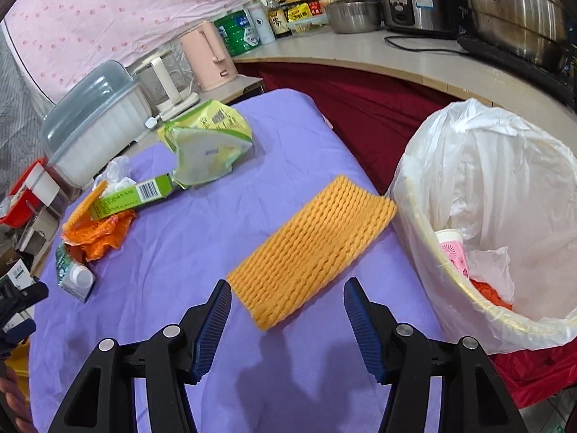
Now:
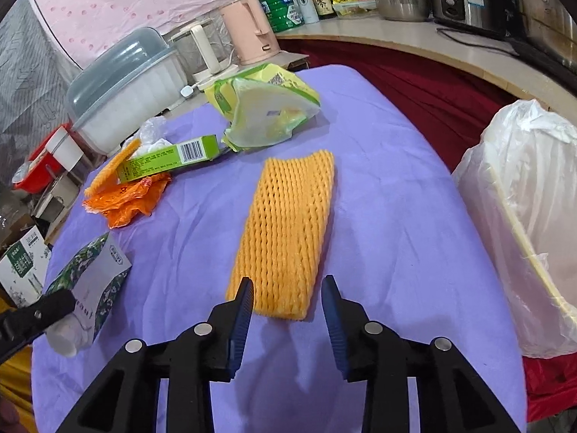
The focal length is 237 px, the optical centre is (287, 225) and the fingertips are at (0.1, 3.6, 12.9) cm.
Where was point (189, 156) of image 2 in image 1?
[147, 195]
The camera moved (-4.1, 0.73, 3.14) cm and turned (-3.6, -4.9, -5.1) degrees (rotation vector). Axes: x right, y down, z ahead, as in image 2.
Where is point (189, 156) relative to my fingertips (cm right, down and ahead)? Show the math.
Same point in image 1: (147, 195)
Lens distortion: too large to triangulate
Depth ≈ 24.2 cm
Right of the camera ≈ -11.0 cm
Down from the camera ≈ -7.7 cm
Offset = (right, down, depth) - fingertips = (-11.0, -7.7, 24.2) - (0.1, 3.6, 12.9) = (-11.1, -11.3, 11.3) cm
Between the fingers? no
